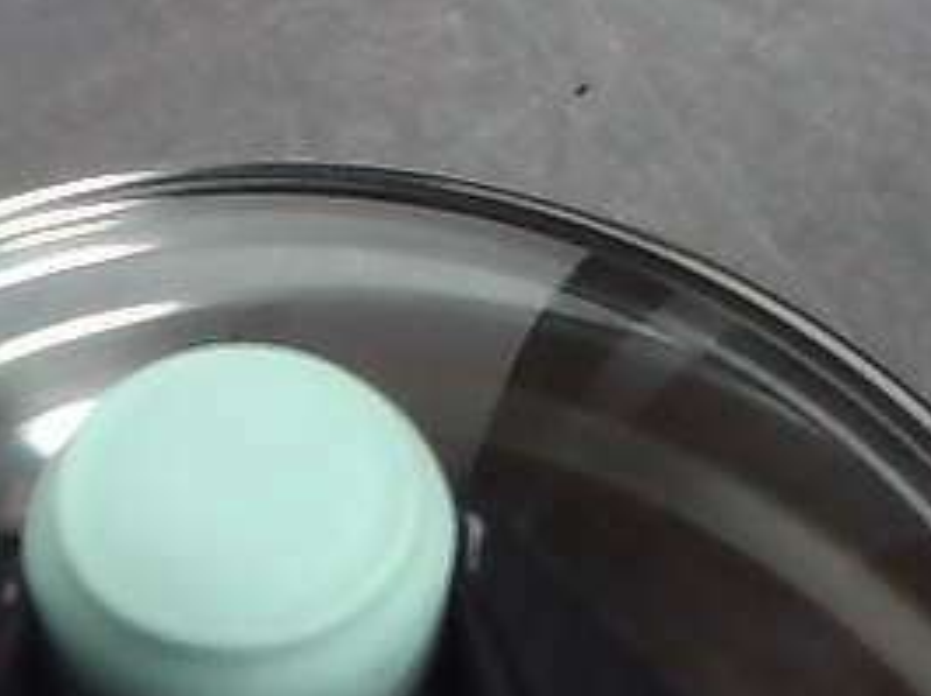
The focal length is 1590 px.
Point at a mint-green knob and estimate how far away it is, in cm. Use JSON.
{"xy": [236, 533], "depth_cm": 10.4}
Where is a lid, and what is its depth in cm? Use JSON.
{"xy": [782, 529], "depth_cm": 17.0}
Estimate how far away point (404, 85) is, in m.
0.457
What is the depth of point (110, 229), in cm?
19.2
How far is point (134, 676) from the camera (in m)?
0.100
